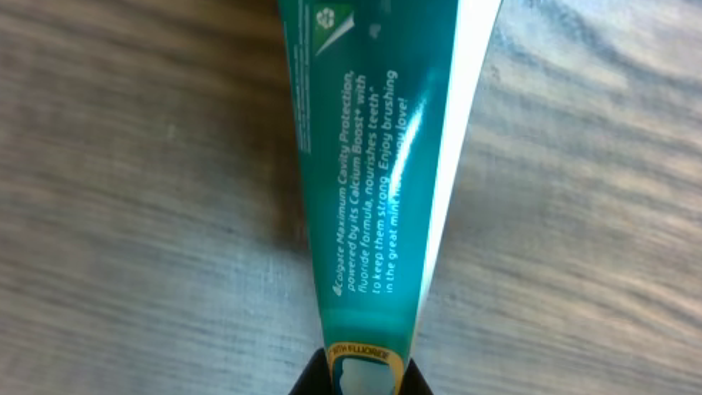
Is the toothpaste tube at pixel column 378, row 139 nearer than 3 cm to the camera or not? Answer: no
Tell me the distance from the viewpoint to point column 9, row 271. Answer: 9.7 cm
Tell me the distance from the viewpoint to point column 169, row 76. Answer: 7.9 cm
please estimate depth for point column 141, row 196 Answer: 8.9 cm
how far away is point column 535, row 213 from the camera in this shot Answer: 8.8 cm
